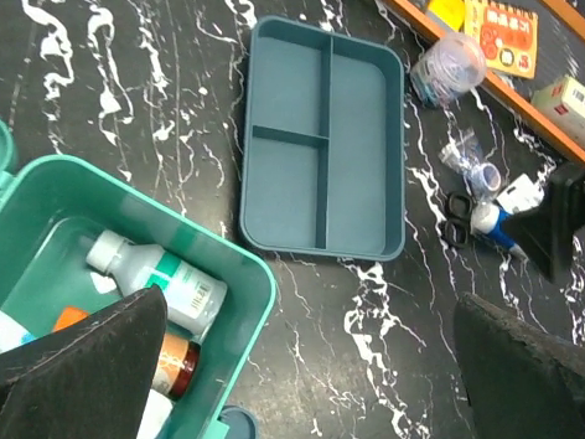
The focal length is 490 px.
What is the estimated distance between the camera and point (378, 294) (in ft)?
1.51

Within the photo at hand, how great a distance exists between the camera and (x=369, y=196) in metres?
0.47

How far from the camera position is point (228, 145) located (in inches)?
17.23

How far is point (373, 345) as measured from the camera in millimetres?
446

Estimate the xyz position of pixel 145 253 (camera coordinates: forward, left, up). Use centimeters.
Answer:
(35.3, 10.5, -2.5)

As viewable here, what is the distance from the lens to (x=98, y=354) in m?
0.10

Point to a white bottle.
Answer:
(155, 282)

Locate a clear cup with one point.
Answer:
(448, 62)

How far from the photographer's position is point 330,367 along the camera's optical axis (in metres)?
0.43

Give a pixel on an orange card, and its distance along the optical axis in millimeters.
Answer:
[505, 30], 560 millimeters

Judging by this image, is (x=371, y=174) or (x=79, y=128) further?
(x=371, y=174)

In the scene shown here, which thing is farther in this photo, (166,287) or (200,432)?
(166,287)

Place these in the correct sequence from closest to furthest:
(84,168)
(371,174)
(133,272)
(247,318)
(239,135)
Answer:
1. (84,168)
2. (247,318)
3. (133,272)
4. (239,135)
5. (371,174)

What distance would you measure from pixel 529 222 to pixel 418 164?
14.9cm

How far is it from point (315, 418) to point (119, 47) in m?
0.36

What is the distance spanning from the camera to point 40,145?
0.39 meters

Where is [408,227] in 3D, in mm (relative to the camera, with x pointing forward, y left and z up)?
(485, -117, -8)

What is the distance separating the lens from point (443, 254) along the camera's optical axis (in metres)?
0.49

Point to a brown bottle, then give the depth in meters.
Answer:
[176,361], 0.342 meters

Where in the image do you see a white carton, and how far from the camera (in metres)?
[581,106], 0.525 metres

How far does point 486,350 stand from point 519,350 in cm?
2.0

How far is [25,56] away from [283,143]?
0.22 meters
